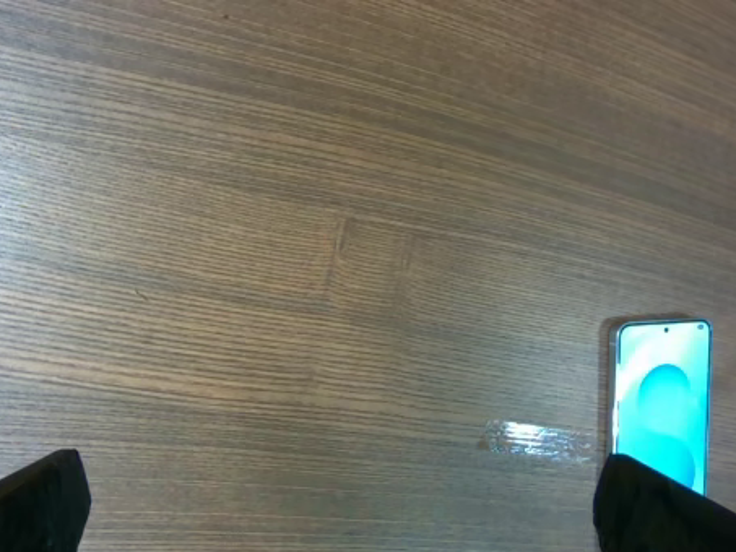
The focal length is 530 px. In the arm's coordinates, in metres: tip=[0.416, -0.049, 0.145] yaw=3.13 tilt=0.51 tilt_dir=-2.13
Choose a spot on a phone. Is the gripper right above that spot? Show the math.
Phone: at (662, 372)
Going straight down, the gripper lands at: (252, 355)
Gap right in the picture ≈ 0.237 m
Gap up in the picture ≈ -0.017 m
Picture right, in the arm's axes = (cos(yaw), sin(yaw)) = (cos(3.13), sin(3.13)) = (-1.000, 0.012)
Picture up, in the arm's axes = (-sin(yaw), cos(yaw)) = (-0.012, -1.000)
Move = gap right * picture right + gap up * picture up = 0.237 * (-1.000, 0.012) + (-0.017) * (-0.012, -1.000) = (-0.237, 0.020) m
New position = tip + move = (0.416, -0.049) + (-0.237, 0.020) = (0.179, -0.029) m
Length of the move = sqrt((-0.237)^2 + 0.020^2) = 0.238 m
Lined up (within 0.02 m)? 0.238 >= 0.02, so no
